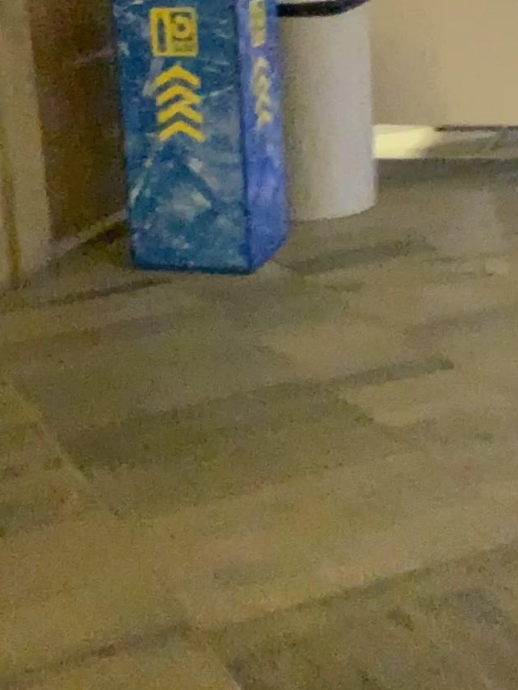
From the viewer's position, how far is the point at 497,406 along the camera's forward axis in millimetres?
2723

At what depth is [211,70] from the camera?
11.7ft

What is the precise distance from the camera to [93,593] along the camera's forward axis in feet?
7.00

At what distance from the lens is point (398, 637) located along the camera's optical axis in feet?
6.46

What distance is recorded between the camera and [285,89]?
4.00 metres

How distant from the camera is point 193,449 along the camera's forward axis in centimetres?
261

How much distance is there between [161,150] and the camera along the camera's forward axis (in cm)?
363

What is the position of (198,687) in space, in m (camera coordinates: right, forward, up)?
(-0.08, 1.89, -0.47)

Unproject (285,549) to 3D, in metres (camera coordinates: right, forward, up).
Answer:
(0.04, 2.23, -0.33)

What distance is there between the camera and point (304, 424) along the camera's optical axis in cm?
269

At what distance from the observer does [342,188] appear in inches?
162
